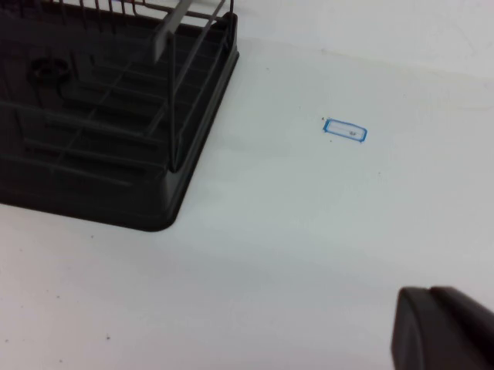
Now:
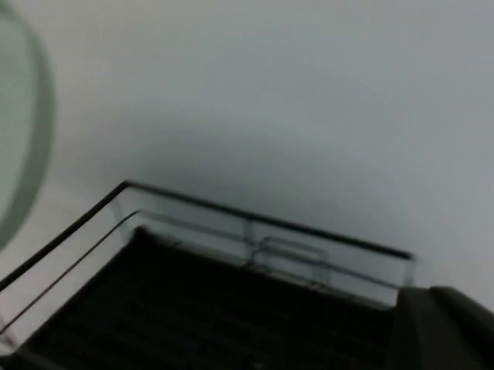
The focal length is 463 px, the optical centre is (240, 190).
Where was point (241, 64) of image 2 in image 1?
out of view
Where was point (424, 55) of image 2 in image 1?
out of view
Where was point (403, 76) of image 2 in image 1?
out of view
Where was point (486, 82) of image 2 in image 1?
out of view
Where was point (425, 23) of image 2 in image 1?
out of view
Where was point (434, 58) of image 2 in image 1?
out of view
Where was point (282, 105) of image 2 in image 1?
out of view
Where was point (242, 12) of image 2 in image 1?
out of view
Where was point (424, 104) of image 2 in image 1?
out of view
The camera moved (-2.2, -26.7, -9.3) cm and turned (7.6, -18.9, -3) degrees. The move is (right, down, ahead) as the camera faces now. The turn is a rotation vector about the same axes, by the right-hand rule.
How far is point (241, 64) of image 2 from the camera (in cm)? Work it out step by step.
Match in image 1: out of view, so can't triangulate
Estimated depth: about 47.7 cm
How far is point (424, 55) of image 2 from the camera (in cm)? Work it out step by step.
Match in image 1: out of view, so can't triangulate
Estimated depth: about 39.8 cm
